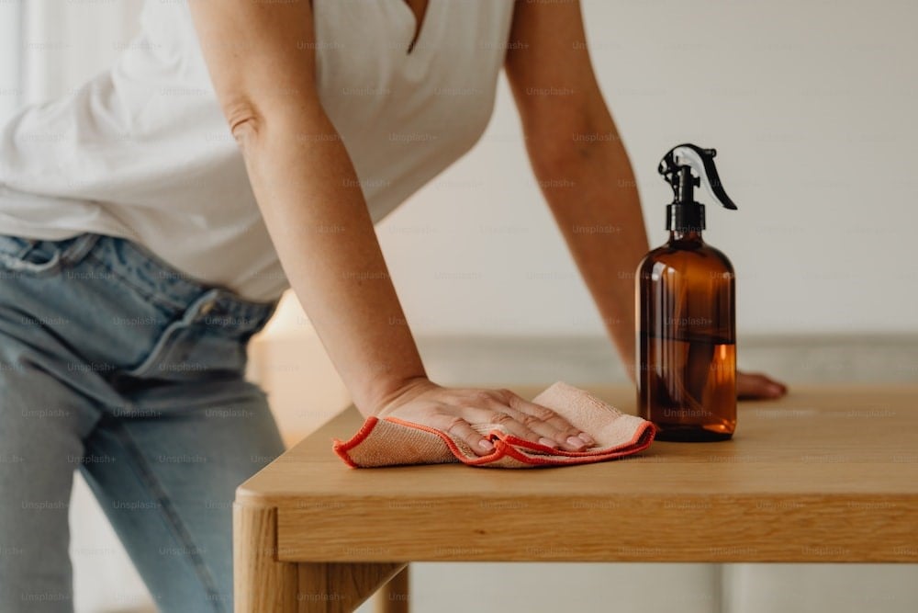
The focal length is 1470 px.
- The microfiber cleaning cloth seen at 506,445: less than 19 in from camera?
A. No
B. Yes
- A
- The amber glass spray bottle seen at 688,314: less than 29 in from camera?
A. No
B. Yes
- A
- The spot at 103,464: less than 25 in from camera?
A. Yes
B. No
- B
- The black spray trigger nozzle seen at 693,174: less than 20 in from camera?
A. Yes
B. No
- B
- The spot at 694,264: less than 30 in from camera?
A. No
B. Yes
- A
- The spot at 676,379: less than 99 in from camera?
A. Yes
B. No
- A
